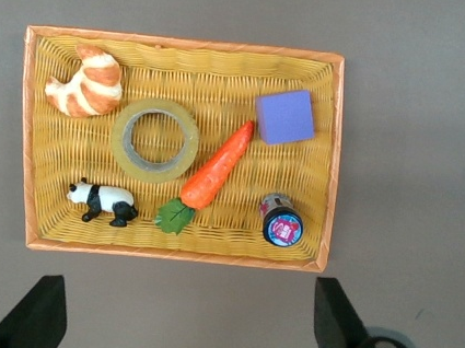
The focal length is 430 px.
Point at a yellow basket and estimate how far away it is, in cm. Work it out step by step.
Pixel: (214, 78)
Endpoints: (24, 136), (338, 161)
Size in the image = sqrt((338 - 24)**2 + (161 - 136)**2) = 315 px
Real size ~ 39.6 cm
Distance from the camera = focal length * real size / size in the image = 430 * 39.6 / 315 = 54.1 cm
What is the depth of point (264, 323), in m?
0.632
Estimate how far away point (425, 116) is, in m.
0.598
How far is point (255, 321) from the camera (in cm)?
63.1
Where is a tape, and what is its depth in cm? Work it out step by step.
Pixel: (141, 170)
Endpoints: (111, 140), (198, 140)
Size in the image = 198 - 111 = 87 px
Real size ~ 11.3 cm
Distance from the camera = focal length * real size / size in the image = 430 * 11.3 / 87 = 55.9 cm
